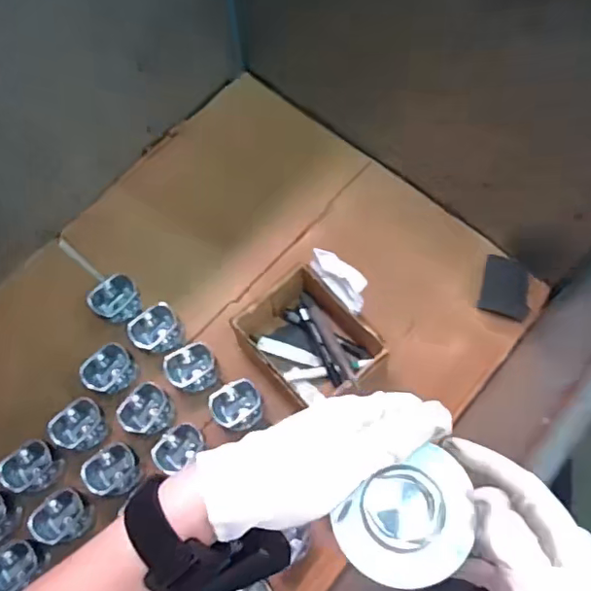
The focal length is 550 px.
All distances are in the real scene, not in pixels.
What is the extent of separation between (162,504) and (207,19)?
93.0cm

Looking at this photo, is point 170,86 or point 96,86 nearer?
point 96,86

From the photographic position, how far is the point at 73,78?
2.858 ft

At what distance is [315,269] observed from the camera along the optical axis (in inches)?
32.60

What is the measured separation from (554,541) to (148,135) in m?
0.95

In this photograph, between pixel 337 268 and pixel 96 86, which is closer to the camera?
pixel 337 268

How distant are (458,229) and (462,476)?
0.72 m

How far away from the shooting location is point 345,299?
0.82 m

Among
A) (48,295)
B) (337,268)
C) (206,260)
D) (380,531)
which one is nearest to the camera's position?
(380,531)

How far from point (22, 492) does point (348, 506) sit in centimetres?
69.2

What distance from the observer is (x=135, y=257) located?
3.188 feet

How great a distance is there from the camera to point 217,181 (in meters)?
1.03

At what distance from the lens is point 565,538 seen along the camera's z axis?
0.27m

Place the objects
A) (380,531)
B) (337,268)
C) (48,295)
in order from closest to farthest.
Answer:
(380,531), (337,268), (48,295)

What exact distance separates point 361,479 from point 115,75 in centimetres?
85.3

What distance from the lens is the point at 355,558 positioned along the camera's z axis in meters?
0.27

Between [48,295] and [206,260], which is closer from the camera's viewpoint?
[48,295]

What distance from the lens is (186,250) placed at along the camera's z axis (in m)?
0.99

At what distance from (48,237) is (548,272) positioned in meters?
0.83

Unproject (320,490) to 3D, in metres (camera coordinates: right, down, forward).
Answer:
(0.013, 0.100, 0.276)

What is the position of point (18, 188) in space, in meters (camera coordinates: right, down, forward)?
(-0.409, -0.156, 0.851)

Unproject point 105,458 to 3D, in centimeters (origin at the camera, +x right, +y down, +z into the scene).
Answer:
(-27.8, 24.1, 80.4)

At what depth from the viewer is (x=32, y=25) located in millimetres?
767
